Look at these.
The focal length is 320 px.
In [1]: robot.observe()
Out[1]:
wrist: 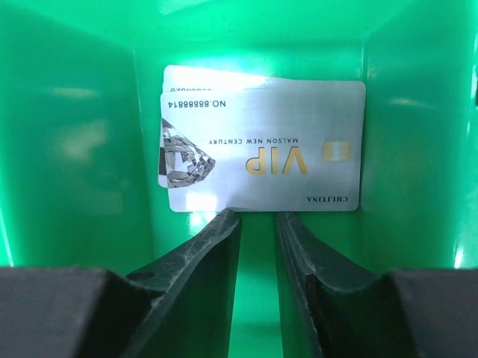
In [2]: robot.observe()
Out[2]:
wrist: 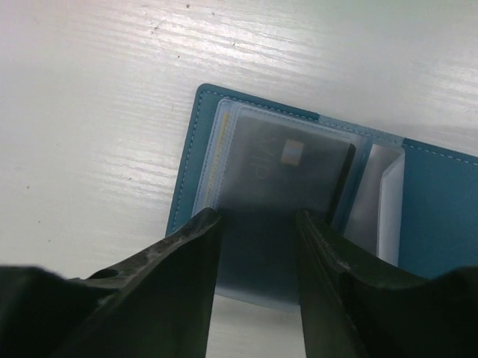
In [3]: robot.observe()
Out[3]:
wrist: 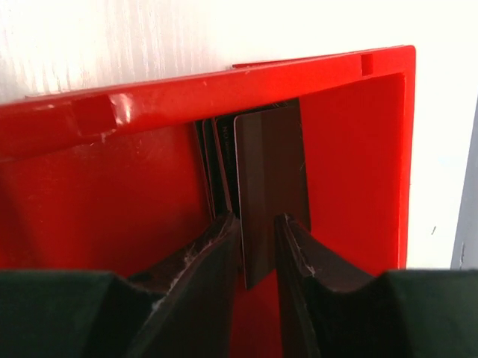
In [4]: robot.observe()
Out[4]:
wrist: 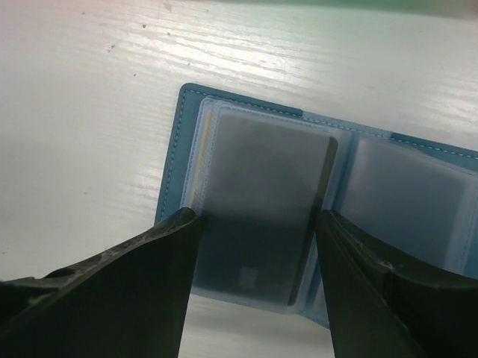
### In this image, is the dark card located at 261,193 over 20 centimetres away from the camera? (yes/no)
no

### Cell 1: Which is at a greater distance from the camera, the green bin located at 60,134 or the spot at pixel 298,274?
the green bin located at 60,134

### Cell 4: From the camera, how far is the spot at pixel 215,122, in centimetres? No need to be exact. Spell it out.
fourteen centimetres

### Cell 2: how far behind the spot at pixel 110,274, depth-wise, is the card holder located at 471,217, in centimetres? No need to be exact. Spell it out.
seven centimetres

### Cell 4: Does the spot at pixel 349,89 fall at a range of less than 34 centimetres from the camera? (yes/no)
yes

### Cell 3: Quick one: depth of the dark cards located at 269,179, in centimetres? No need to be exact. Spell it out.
sixteen centimetres

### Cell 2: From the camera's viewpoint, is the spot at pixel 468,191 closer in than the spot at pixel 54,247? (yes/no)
yes

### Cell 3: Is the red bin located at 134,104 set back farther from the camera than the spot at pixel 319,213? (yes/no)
no

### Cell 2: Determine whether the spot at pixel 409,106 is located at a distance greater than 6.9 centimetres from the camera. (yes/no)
yes

